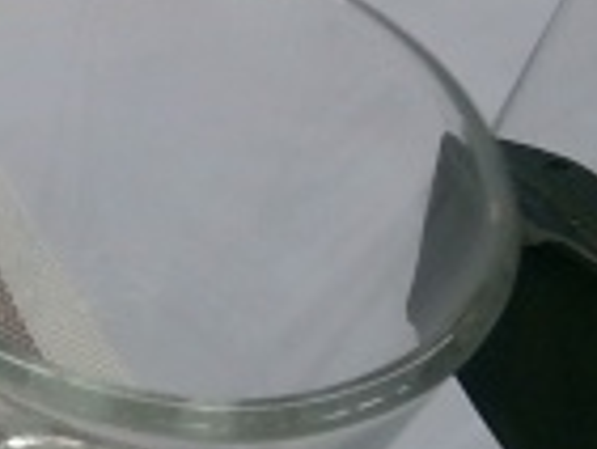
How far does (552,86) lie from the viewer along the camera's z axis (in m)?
0.211

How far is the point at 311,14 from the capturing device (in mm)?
110

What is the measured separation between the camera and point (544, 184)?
0.329 ft

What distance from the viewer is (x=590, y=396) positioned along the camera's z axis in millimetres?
89

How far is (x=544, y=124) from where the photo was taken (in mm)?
214

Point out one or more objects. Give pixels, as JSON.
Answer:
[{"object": "glass", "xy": [146, 336]}]

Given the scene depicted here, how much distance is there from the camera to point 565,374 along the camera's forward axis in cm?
9.2
